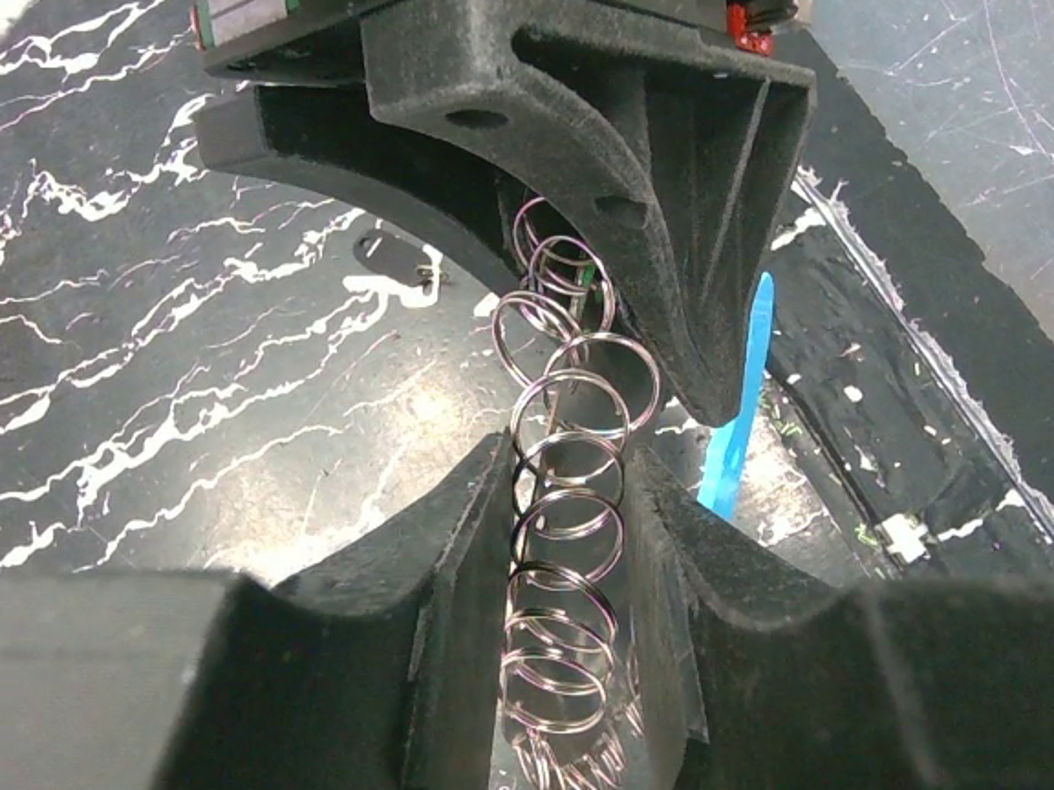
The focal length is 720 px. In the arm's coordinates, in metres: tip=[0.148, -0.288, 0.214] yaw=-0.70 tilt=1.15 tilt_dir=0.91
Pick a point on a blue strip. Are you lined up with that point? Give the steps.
Blue strip: at (729, 441)
Where the gripper would land if lowered vertically: (603, 521)
Offset right in the picture ≈ 0.044 m
Offset up in the picture ≈ 0.016 m
Picture right, in the arm's axes = (cos(yaw), sin(yaw)) = (cos(-0.70), sin(-0.70)) = (0.765, -0.644)
Picture up, in the arm's axes = (-sin(yaw), cos(yaw)) = (0.644, 0.765)
Move = offset right × picture right + offset up × picture up = 0.044 × (0.765, -0.644) + 0.016 × (0.644, 0.765) = (0.044, -0.016) m
Target = tip + move = (0.148, -0.288) + (0.044, -0.016) = (0.192, -0.304) m
Distance to move = √(0.044² + (-0.016)²) = 0.047 m
Lined up (within 0.02 m)? 0.047 ≥ 0.02, so no
